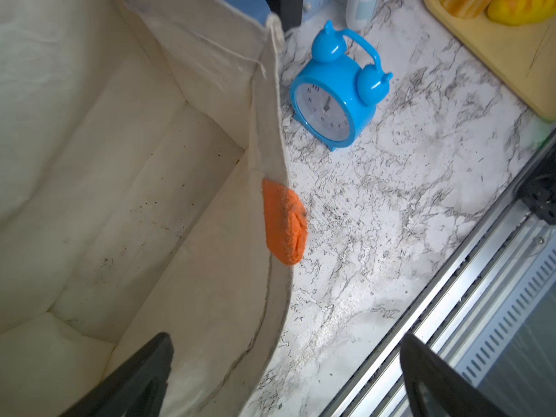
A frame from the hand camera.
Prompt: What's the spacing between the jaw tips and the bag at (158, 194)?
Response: 0.285 meters

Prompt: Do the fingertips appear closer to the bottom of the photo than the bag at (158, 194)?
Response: yes

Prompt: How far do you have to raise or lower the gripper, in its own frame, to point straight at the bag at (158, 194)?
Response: down by 0.034 meters

